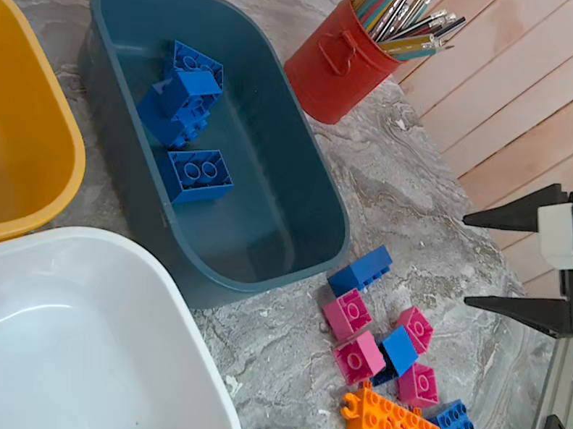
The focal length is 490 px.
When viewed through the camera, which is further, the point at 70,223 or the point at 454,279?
the point at 454,279

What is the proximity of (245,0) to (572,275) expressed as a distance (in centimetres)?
45.7

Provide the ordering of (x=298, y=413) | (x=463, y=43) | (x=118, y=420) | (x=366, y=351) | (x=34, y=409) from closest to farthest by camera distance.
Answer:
(x=34, y=409), (x=118, y=420), (x=298, y=413), (x=366, y=351), (x=463, y=43)

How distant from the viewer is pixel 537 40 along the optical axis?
0.675m

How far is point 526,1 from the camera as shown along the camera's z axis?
66.9 centimetres

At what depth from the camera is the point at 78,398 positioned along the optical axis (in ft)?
0.954

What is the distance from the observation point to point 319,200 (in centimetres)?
42.4

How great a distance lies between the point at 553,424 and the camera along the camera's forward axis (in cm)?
57.6

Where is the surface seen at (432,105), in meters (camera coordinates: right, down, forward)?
(0.252, -0.175, 0.801)

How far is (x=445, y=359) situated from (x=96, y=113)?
40.3 centimetres

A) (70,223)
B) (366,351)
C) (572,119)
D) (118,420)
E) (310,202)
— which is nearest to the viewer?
(118,420)

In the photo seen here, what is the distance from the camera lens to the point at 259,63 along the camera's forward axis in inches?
17.86

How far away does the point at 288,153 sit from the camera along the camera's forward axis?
441 millimetres

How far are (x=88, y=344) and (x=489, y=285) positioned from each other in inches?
20.82

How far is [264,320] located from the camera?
1.293ft

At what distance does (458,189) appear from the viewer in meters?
0.727

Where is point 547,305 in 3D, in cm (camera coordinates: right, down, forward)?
(18.8, 6.1, 33.1)

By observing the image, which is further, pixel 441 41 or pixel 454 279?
pixel 454 279

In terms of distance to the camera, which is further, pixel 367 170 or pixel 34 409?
pixel 367 170

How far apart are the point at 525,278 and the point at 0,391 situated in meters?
0.744

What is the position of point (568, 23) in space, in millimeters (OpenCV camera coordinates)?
(409, -259, 645)

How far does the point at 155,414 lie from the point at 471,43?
67.4 cm

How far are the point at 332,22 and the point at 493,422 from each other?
442 millimetres
